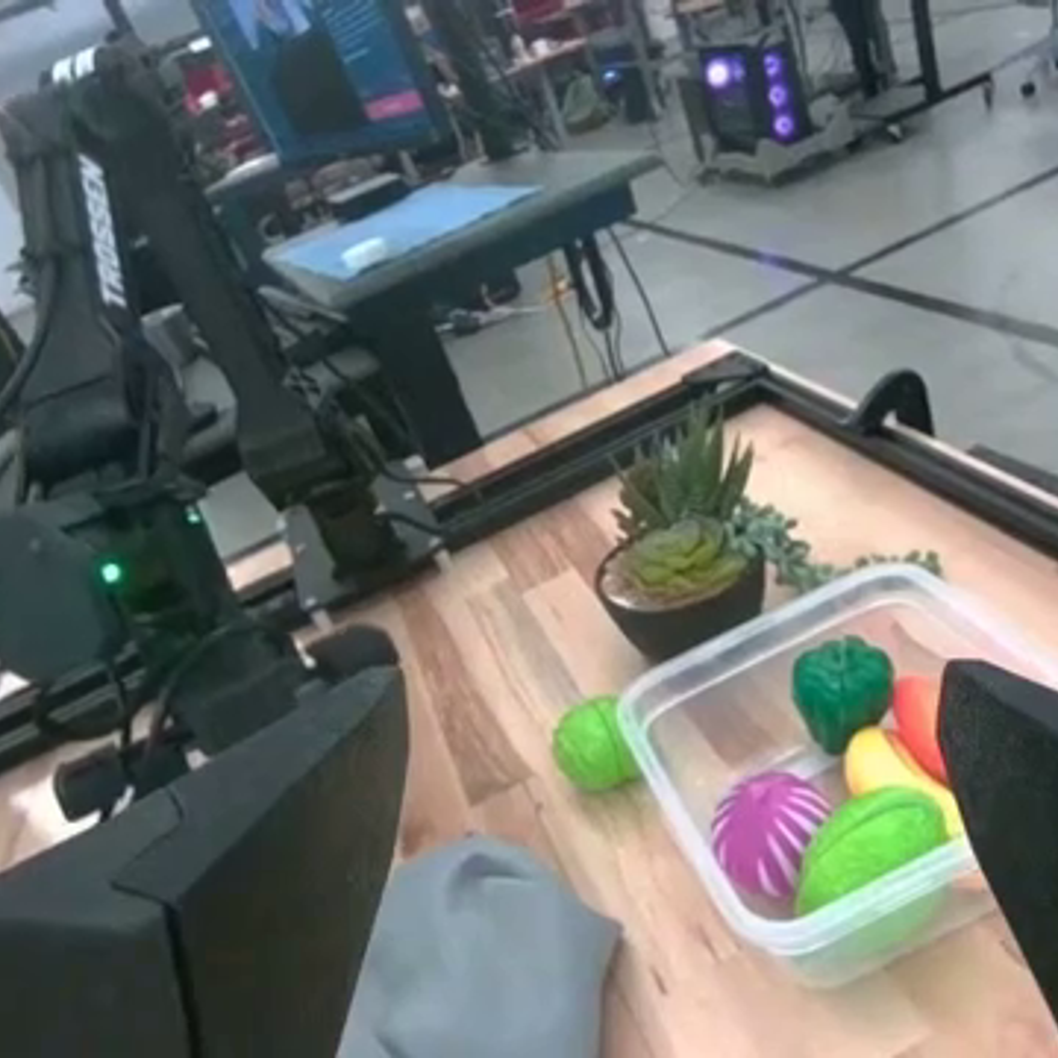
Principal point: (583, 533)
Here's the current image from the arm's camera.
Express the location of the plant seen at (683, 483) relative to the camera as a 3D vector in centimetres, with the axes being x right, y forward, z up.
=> (5.7, 56.3, 3.0)
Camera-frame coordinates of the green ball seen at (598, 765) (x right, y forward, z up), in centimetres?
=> (0.7, 49.2, -11.9)
